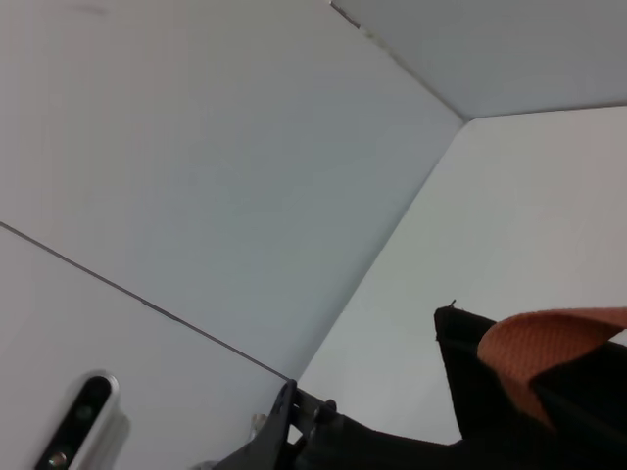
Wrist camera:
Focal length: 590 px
less depth (the surface at (72,71) vs the surface at (167,357)): surface at (72,71)
less depth (the surface at (554,167) vs the surface at (379,32)): surface at (554,167)
